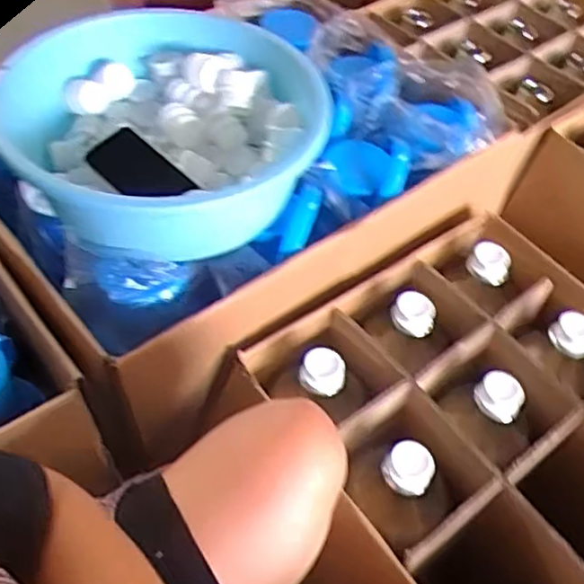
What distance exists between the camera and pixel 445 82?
1.014 m

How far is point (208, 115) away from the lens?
83.0cm

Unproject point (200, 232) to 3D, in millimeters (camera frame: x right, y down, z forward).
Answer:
(-96, -63, 708)

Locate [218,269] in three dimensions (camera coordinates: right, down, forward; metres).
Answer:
(-0.086, -0.027, 0.785)

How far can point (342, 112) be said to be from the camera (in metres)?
1.032

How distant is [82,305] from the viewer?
29.72 inches

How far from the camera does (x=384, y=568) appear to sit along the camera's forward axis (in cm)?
60.5

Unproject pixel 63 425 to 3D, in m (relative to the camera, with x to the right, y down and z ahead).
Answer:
(-0.230, 0.134, 0.672)

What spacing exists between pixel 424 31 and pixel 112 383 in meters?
1.020

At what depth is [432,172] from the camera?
3.012 feet

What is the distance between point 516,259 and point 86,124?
59.6cm

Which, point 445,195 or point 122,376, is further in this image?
point 445,195

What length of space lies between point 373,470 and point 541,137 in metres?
0.677

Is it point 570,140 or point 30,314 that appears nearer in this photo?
point 30,314

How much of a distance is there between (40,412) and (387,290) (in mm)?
456

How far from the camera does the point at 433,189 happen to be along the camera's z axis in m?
0.907

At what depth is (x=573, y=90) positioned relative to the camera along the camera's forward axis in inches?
48.61

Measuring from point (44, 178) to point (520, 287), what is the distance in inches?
24.49

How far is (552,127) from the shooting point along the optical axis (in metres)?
1.131

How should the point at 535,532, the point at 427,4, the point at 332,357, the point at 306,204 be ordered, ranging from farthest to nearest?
1. the point at 427,4
2. the point at 306,204
3. the point at 332,357
4. the point at 535,532

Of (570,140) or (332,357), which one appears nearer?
(332,357)

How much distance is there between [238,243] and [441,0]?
0.953 metres

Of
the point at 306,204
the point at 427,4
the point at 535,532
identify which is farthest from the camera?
the point at 427,4
